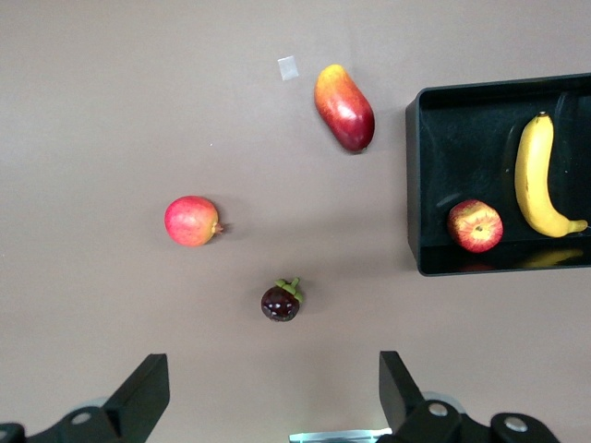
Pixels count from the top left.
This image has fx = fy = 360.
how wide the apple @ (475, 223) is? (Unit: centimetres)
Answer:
7.6 cm.
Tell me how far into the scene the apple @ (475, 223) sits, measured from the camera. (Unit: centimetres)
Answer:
49.8 cm.
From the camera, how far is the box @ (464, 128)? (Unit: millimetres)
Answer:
528 mm.
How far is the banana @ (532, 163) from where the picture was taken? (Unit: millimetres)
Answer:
503 mm.
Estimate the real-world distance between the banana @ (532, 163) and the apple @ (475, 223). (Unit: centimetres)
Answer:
12.0 cm.
